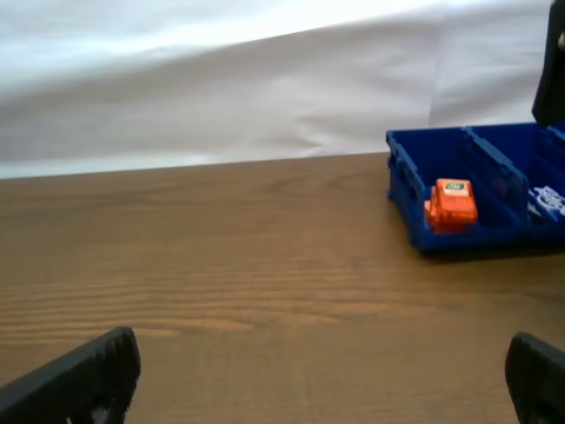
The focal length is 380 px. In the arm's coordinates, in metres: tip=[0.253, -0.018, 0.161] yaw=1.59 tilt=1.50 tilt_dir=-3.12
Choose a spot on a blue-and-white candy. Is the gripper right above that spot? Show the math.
Blue-and-white candy: pixel (553, 203)
Where the gripper would land: below the picture
Gap right in the picture ≈ 0.240 m
Gap up in the picture ≈ 0.319 m
Picture right, in the arm's axes = (cos(yaw), sin(yaw)) = (cos(1.59), sin(1.59)) = (-0.019, 1.000)
Picture up, in the arm's axes = (-sin(yaw), cos(yaw)) = (-1.000, -0.019)
Move = gap right * picture right + gap up * picture up = 0.240 * (-0.019, 1.000) + 0.319 * (-1.000, -0.019) = (-0.324, 0.234) m
Target = tip + move = (0.253, -0.018) + (-0.324, 0.234) = (-0.071, 0.216) m
Length of the move = sqrt((-0.324)^2 + 0.234^2) = 0.400 m
Lined up (within 0.02 m)? 0.400 >= 0.02, so no
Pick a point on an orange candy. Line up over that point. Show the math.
Orange candy: pixel (453, 203)
Where the gripper would land: below the picture
Gap right in the picture ≈ 0.122 m
Gap up in the picture ≈ 0.291 m
Picture right, in the arm's axes = (cos(yaw), sin(yaw)) = (cos(1.59), sin(1.59)) = (-0.019, 1.000)
Picture up, in the arm's axes = (-sin(yaw), cos(yaw)) = (-1.000, -0.019)
Move = gap right * picture right + gap up * picture up = 0.122 * (-0.019, 1.000) + 0.291 * (-1.000, -0.019) = (-0.293, 0.116) m
Target = tip + move = (0.253, -0.018) + (-0.293, 0.116) = (-0.040, 0.098) m
Length of the move = sqrt((-0.293)^2 + 0.116^2) = 0.315 m
Lined up before moving (within 0.02 m)? 0.315 >= 0.02, so no
